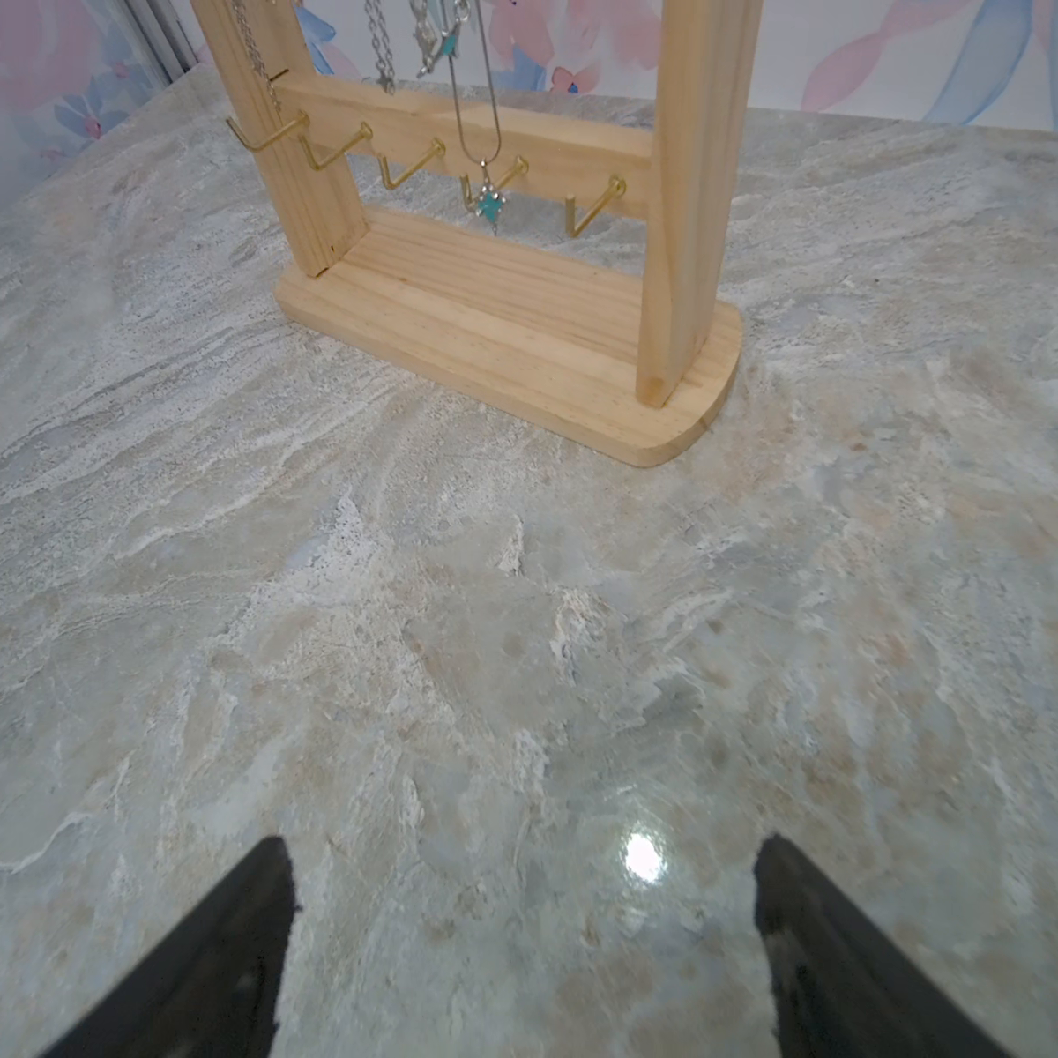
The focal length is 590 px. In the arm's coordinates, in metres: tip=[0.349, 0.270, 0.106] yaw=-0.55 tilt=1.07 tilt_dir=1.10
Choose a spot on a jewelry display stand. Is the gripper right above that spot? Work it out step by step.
Jewelry display stand: at (596, 350)
Spot straight below the gripper: (582, 913)
Offset right in the picture ~ 0.015 m
Offset up in the picture ~ 0.204 m
Picture right, in the arm's axes = (cos(yaw), sin(yaw)) = (cos(-0.55), sin(-0.55)) = (0.853, -0.523)
Picture up, in the arm's axes = (-sin(yaw), cos(yaw)) = (0.523, 0.853)
Move = offset right * picture right + offset up * picture up = 0.015 * (0.853, -0.523) + 0.204 * (0.523, 0.853) = (0.119, 0.166) m
Goal = tip + move = (0.349, 0.270) + (0.119, 0.166) = (0.468, 0.436) m
Distance to move = sqrt(0.119**2 + 0.166**2) = 0.204 m
Lined up (within 0.02 m)? 0.204 >= 0.02, so no
